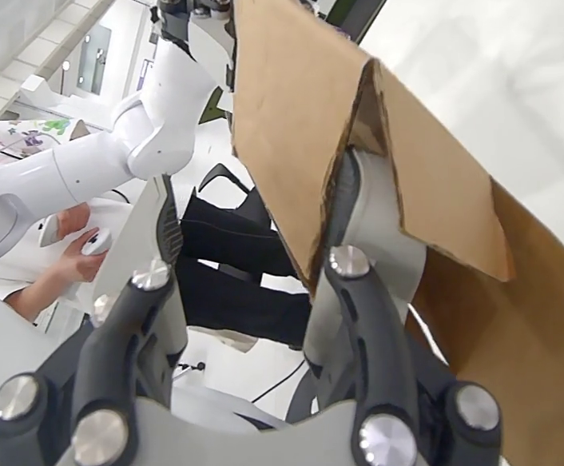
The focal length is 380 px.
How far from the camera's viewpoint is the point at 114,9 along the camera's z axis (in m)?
5.54

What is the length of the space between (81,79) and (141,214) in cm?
678.2

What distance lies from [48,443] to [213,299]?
0.90 meters

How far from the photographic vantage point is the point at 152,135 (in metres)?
0.50

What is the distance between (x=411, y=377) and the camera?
0.07 metres

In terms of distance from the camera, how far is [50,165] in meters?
0.52

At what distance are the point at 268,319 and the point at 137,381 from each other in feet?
3.13

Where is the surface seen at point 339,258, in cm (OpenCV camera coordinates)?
(1.3, 0.5, 8.8)

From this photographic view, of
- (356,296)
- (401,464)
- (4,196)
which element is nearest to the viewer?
(401,464)

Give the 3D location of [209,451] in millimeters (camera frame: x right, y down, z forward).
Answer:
(-11, 33, 61)

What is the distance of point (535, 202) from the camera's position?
277 mm

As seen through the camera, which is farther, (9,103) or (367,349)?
(9,103)

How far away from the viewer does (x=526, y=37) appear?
0.982 feet

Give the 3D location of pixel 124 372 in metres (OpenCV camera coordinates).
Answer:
(-0.028, 0.024, 0.068)

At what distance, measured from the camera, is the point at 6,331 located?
406mm

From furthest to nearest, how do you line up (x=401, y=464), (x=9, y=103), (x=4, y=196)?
1. (x=9, y=103)
2. (x=4, y=196)
3. (x=401, y=464)

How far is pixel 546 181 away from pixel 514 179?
0.03 metres

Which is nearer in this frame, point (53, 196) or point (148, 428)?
point (148, 428)

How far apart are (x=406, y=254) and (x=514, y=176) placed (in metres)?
0.26

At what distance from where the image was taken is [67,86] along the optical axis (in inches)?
217.90

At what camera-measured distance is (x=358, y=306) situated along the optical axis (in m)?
0.08

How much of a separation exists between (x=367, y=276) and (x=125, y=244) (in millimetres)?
62

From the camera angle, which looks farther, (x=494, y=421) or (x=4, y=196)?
(x=4, y=196)
